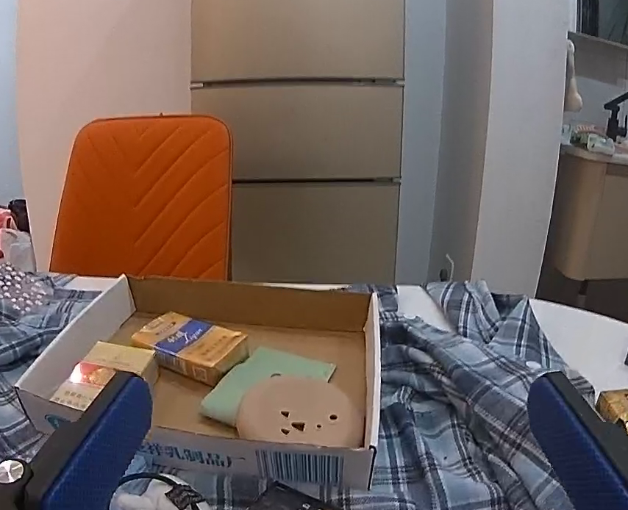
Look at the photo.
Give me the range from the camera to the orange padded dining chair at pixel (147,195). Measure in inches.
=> 27.2
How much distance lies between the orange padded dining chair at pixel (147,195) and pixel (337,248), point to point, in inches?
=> 22.3
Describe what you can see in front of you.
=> An open cardboard box holding small packages, a folded green item and a round beige piece with cut-out holes sits on a white table with blue plaid cloth around it. Behind the table are an orange chair and a tall beige fridge. My two blue gripper fingers show at the lower left and lower right.
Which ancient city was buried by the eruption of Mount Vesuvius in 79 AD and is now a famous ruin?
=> The Roman city of Pompeii was buried by that eruption.
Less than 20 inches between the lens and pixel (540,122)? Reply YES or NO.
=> NO
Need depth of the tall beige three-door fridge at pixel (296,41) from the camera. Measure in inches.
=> 38.0
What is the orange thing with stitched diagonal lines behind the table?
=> The back of a chair
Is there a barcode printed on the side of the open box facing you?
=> Yes, there is
